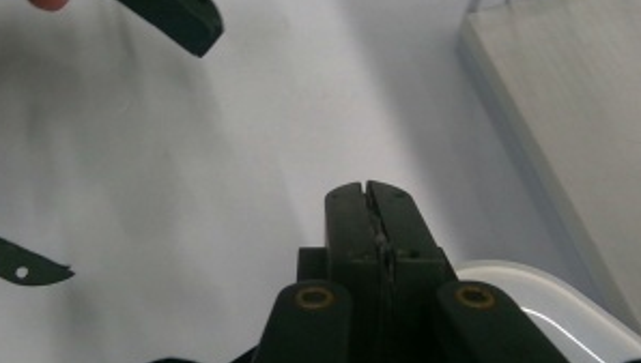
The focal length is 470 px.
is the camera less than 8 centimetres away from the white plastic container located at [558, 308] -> Nope
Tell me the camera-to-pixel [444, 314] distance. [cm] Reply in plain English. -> About 6.8 centimetres.
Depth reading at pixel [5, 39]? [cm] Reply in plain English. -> 20.9 centimetres from the camera.
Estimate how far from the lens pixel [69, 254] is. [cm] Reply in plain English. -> About 17.2 centimetres.
